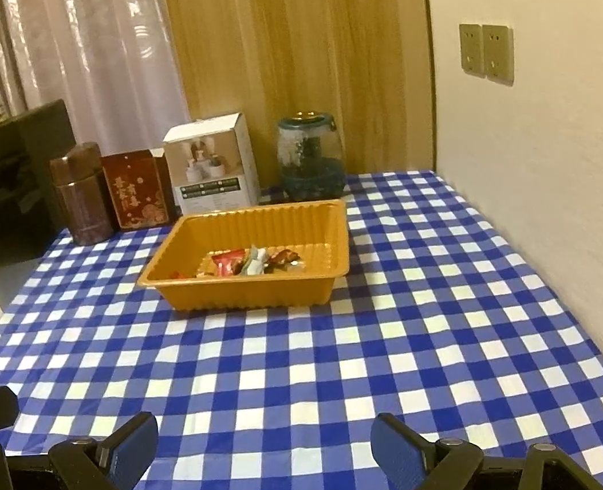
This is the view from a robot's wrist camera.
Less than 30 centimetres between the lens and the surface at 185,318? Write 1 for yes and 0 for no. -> 0
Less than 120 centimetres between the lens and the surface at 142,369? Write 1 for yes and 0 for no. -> 1
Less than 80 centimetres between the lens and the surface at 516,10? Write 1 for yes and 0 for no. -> 1
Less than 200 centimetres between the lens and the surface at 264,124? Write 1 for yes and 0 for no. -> 1
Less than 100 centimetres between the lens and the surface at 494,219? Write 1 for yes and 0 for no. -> 1
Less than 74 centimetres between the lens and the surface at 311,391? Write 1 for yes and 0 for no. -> 1
